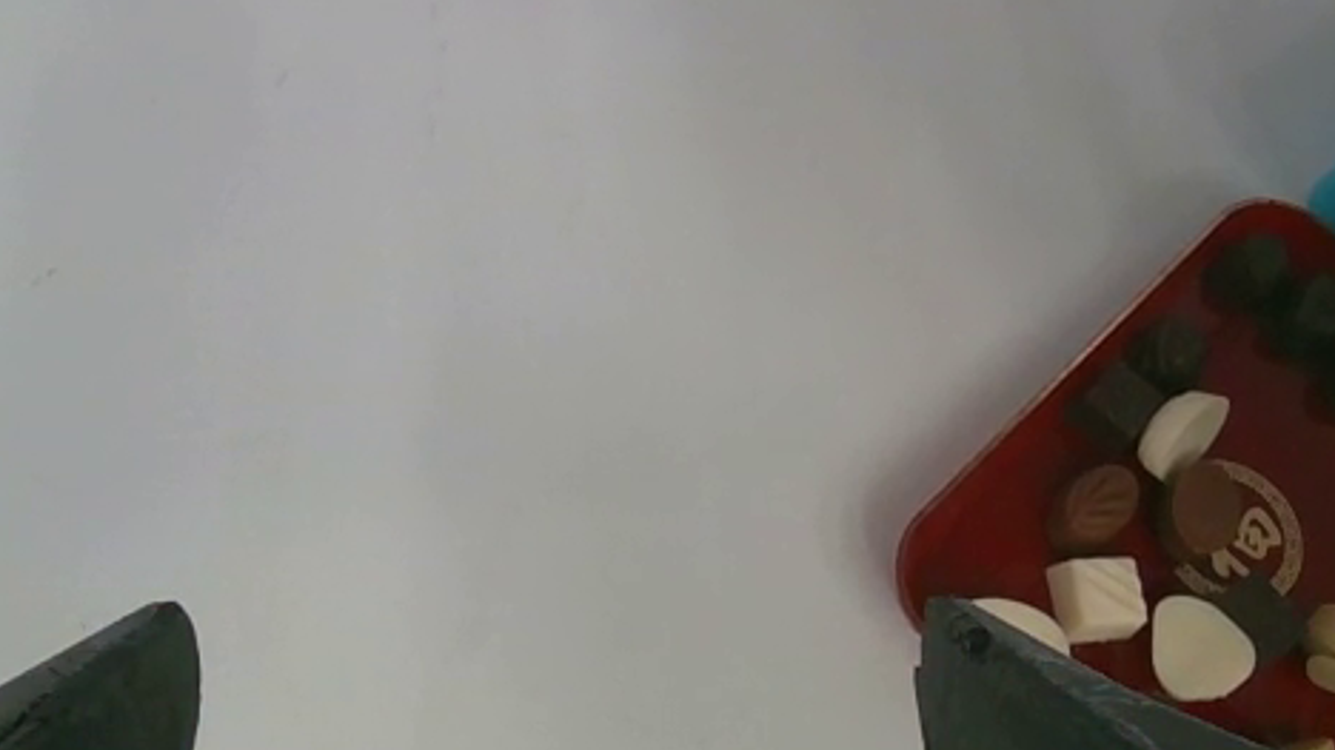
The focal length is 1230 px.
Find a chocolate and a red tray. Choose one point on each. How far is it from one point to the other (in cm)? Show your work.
Chocolate: at (1093, 509), depth ≈ 41.6 cm
Red tray: at (1330, 471), depth ≈ 44.7 cm
Difference across the image ≈ 10.2 cm
Depth difference = 44.7 − 41.6 = 3.1 cm
Total distance = √(difference across the image² + depth difference²) = √(10.2² + 3.1²) = 10.7 cm
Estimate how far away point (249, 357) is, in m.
0.42
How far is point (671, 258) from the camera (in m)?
0.45
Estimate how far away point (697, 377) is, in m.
0.43
